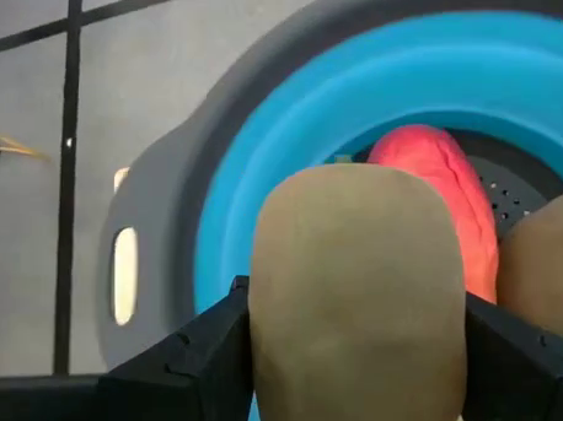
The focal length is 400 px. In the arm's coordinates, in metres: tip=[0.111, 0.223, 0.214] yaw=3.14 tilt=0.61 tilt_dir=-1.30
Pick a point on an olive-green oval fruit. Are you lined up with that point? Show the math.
Olive-green oval fruit: at (357, 301)
Where the gripper would land if it went straight down: (344, 294)
Error right in the image ≈ 0.006 m
Error up in the image ≈ -0.003 m
Image right, in the arm's axes = (cos(yaw), sin(yaw)) = (cos(3.14), sin(3.14)) = (-1.000, 0.002)
Image up, in the arm's axes = (-sin(yaw), cos(yaw)) = (-0.002, -1.000)
Move = error right · image right + error up · image up = 0.006 · (-1.000, 0.002) + (-0.003) · (-0.002, -1.000) = (-0.006, 0.003) m
Target = tip + move = (0.111, 0.223) + (-0.006, 0.003) = (0.105, 0.226) m
Length of the move = √((-0.006)² + 0.003²) = 0.007 m
Lined up (within 0.02 m)? 0.007 < 0.02, so yes
